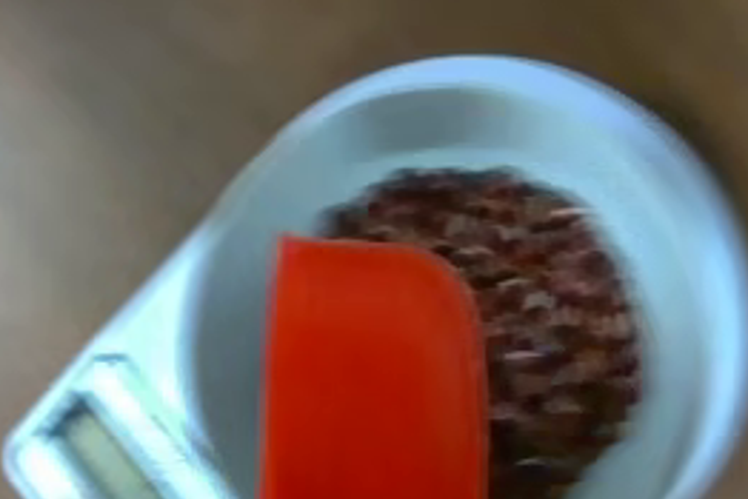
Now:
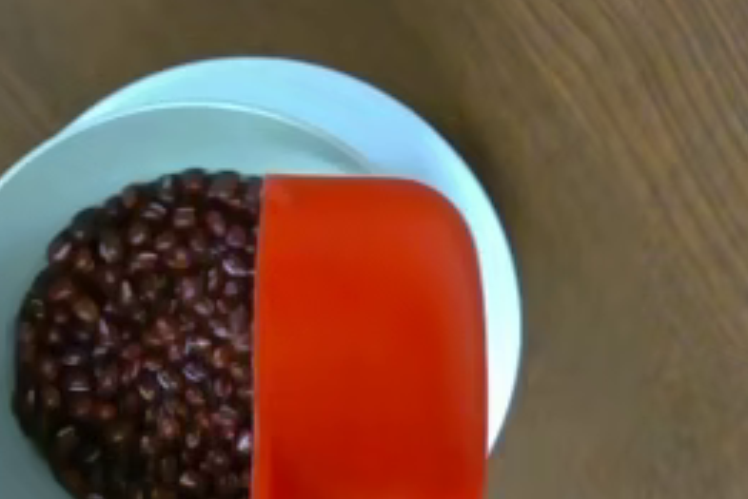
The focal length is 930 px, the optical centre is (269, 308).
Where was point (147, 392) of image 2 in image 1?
hidden
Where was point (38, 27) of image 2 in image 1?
[249, 78]
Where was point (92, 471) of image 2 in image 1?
hidden
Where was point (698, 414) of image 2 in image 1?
out of view
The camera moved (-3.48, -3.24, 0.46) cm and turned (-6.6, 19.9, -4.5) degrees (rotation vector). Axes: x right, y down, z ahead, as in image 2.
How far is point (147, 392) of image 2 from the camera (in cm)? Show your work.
Same point in image 1: hidden, so can't triangulate
Depth ≈ 23.6 cm
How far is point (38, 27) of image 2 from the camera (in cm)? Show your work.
Same point in image 1: (249, 78)
Lens distortion: small
Corrected for the turn = (249, 78) rotated by (6.6, -19.9, 4.5) degrees = (-72, -76)
Disparity in x = -72 - 38 = -110 px
Pixels from centre = -72 - 269 = -341 px
Depth = (focal length * move right - pixels from centre * move ahead) / disparity = (930 * (-3.48) - (-341) * 0.46) / (-110) = (-3236.4 - (-156.86)) / (-110) = -3079.54 / (-110) = 28.0 cm
